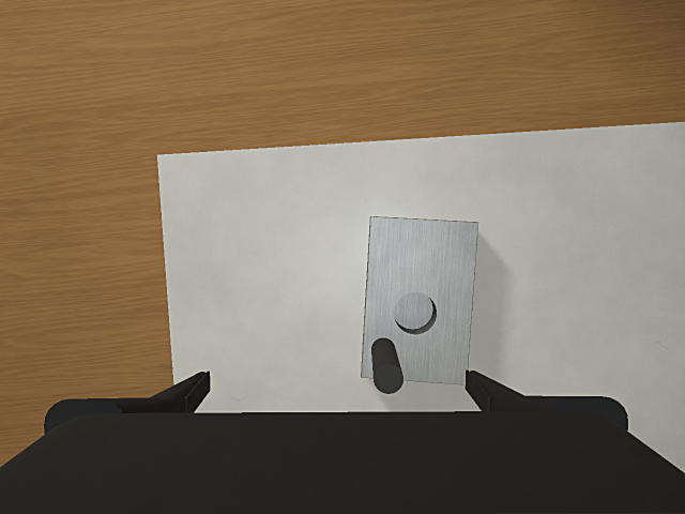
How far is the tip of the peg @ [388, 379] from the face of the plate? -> 5 centimeters
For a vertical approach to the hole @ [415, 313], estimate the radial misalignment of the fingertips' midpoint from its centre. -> 4 centimeters
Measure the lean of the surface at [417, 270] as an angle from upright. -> 90°
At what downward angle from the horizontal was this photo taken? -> 86°
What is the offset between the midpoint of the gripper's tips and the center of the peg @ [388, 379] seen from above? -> 3 centimeters
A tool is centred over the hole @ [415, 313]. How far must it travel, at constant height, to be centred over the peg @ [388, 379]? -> 3 centimeters
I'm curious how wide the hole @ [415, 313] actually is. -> 3 centimeters
